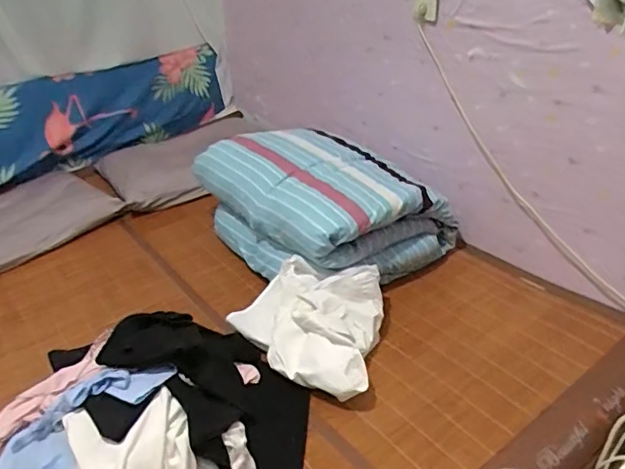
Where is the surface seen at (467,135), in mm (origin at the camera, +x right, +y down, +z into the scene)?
(457, -291, 1611)

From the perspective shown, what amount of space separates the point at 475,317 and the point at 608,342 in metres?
0.305

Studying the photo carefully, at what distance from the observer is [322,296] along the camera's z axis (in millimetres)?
1322

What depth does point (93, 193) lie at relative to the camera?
1.944 meters

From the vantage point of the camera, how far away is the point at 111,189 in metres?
2.171

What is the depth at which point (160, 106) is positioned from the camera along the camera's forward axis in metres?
2.343

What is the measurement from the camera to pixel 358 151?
164.9 centimetres

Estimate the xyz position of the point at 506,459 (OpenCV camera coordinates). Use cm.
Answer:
(37.0, 43.0, 104.5)

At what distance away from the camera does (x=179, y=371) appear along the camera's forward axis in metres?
1.033

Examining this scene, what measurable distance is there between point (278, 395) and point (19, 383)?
2.032ft

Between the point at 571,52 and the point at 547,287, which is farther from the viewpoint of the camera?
the point at 547,287

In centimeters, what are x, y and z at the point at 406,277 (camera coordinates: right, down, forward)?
(26.6, 12.3, 154.4)

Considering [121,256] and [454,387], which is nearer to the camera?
[454,387]

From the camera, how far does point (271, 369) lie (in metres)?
1.252

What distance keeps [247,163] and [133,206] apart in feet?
1.864

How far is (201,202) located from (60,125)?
612mm

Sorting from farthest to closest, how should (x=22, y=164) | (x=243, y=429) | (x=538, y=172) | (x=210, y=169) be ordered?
(x=22, y=164) > (x=210, y=169) > (x=538, y=172) > (x=243, y=429)

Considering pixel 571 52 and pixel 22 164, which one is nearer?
pixel 571 52

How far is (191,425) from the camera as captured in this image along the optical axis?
98.7 cm

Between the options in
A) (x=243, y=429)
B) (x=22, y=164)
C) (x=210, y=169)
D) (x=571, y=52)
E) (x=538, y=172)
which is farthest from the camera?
(x=22, y=164)

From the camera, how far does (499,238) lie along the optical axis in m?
1.654

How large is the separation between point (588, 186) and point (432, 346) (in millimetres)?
576

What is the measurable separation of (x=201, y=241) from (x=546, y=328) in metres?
1.071
